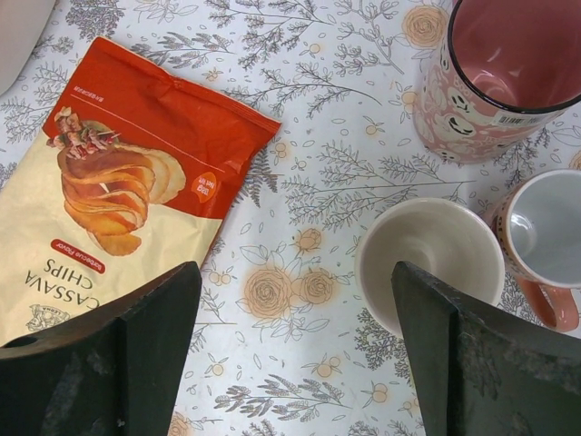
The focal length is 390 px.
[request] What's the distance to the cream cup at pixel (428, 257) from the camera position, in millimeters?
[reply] 313 mm
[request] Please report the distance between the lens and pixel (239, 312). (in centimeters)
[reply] 33.0 cm
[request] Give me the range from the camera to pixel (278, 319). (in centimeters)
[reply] 32.5 cm
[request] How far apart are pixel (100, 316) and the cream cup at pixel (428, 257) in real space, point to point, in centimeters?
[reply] 27.0 cm
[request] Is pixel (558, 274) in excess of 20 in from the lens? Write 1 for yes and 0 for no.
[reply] 0
